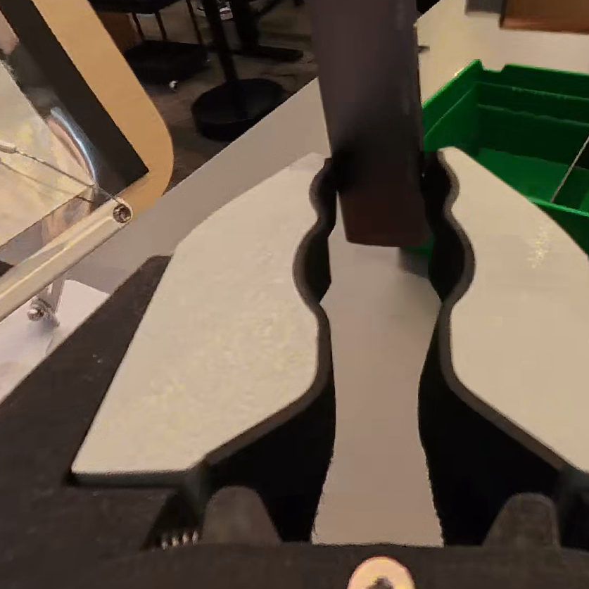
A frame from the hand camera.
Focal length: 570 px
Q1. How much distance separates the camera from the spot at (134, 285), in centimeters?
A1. Somewhere near 9.4 cm.

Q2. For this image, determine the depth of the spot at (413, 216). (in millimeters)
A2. I'd estimate 130 mm.

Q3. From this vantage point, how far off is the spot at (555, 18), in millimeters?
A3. About 90 mm from the camera.

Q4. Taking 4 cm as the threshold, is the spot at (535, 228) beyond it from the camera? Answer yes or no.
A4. yes

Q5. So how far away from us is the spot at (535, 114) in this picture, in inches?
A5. That's 20.9 in.

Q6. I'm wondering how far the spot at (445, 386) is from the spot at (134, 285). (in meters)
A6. Estimated: 0.050 m.

